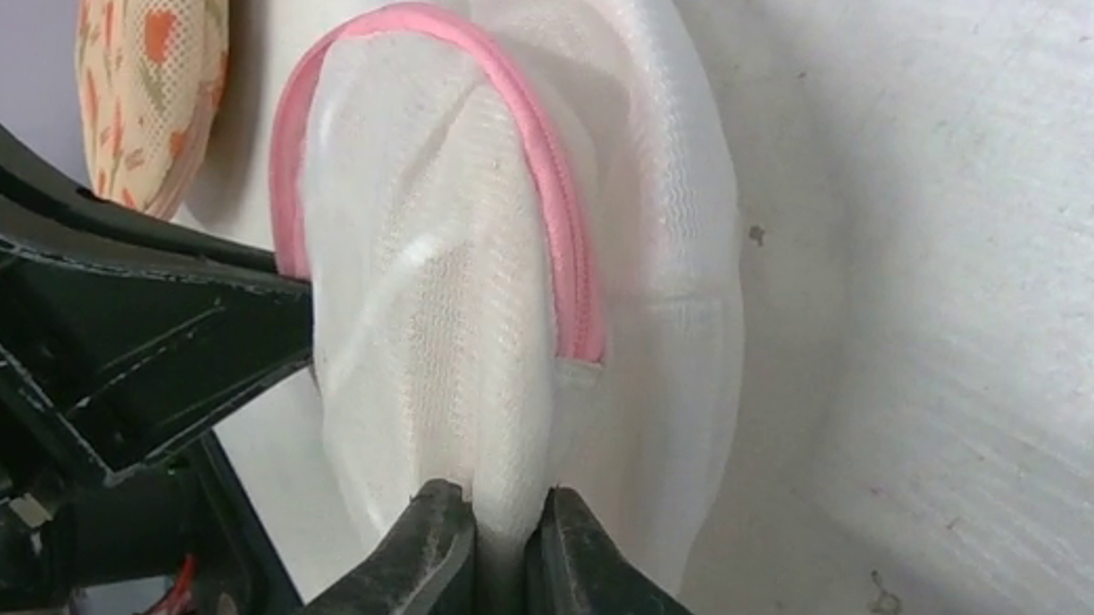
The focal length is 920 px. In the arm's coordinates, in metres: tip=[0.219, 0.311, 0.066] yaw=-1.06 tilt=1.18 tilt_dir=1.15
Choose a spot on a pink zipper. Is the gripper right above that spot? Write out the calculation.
Pink zipper: at (578, 299)
Spot straight below the gripper: (740, 477)
Error right in the image ≈ 0.017 m, ignoring height (the point only appears left of the landing spot because of the viewpoint)
Error up in the image ≈ 0.033 m
Image right, in the arm's axes = (cos(yaw), sin(yaw)) = (cos(-1.06), sin(-1.06)) = (0.489, -0.872)
Image up, in the arm's axes = (-sin(yaw), cos(yaw)) = (0.872, 0.489)
Move = error right * image right + error up * image up = 0.017 * (0.489, -0.872) + 0.033 * (0.872, 0.489) = (0.037, 0.001) m
Goal = tip + move = (0.219, 0.311) + (0.037, 0.001) = (0.256, 0.312) m
Distance to move = sqrt(0.037^2 + 0.001^2) = 0.037 m
Lined up (within 0.02 m)? 0.037 >= 0.02, so no
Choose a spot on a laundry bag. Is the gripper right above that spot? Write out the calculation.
Laundry bag: at (509, 234)
Spot straight below the gripper: (740, 477)
Error right in the image ≈ 0.012 m, ignoring height (the point only appears left of the landing spot because of the viewpoint)
Error up in the image ≈ 0.042 m
Image right, in the arm's axes = (cos(yaw), sin(yaw)) = (cos(-1.06), sin(-1.06)) = (0.489, -0.872)
Image up, in the arm's axes = (-sin(yaw), cos(yaw)) = (0.872, 0.489)
Move = error right * image right + error up * image up = 0.012 * (0.489, -0.872) + 0.042 * (0.872, 0.489) = (0.042, 0.010) m
Goal = tip + move = (0.219, 0.311) + (0.042, 0.010) = (0.261, 0.321) m
Distance to move = sqrt(0.042^2 + 0.010^2) = 0.043 m
Lined up (within 0.02 m)? 0.043 >= 0.02, so no
